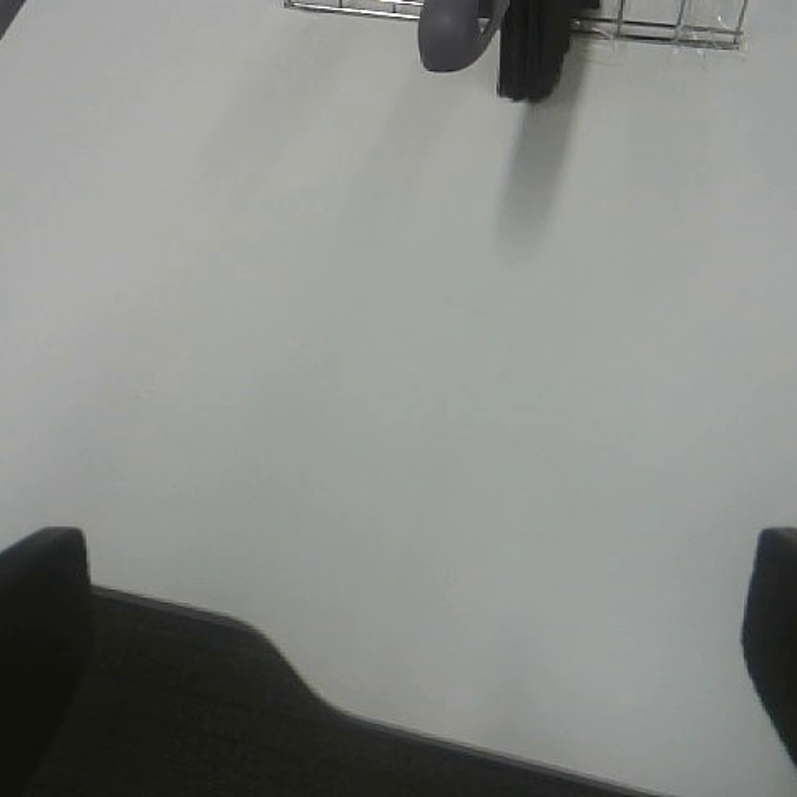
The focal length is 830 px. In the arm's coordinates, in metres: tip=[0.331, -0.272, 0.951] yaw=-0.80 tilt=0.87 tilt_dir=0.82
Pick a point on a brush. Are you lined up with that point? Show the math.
Brush: at (530, 42)
Spot straight below the gripper: (441, 737)
Gap right in the image ≈ 0.058 m
Gap up in the image ≈ 0.369 m
Image right, in the arm's axes = (cos(yaw), sin(yaw)) = (cos(-0.80), sin(-0.80)) = (0.697, -0.717)
Image up, in the arm's axes = (-sin(yaw), cos(yaw)) = (0.717, 0.697)
Move = gap right × image right + gap up × image up = 0.058 × (0.697, -0.717) + 0.369 × (0.717, 0.697) = (0.305, 0.216) m
New position = tip + move = (0.331, -0.272) + (0.305, 0.216) = (0.636, -0.056) m
Distance to move = √(0.305² + 0.216²) = 0.374 m
Lined up (within 0.02 m)? 0.374 ≥ 0.02, so no
